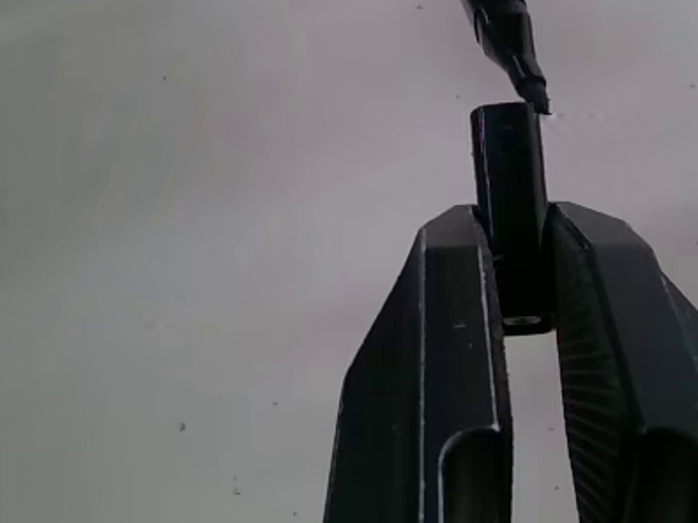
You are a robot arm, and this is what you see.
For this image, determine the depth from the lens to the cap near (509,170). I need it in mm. 99 millimetres or so.
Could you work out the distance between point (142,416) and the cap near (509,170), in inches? Roughly 5 inches in a straight line.
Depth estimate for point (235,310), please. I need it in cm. Around 20 centimetres.
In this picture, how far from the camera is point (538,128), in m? Looks like 0.10 metres.
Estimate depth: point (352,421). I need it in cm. 7 centimetres from the camera.
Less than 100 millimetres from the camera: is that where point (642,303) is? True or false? True.
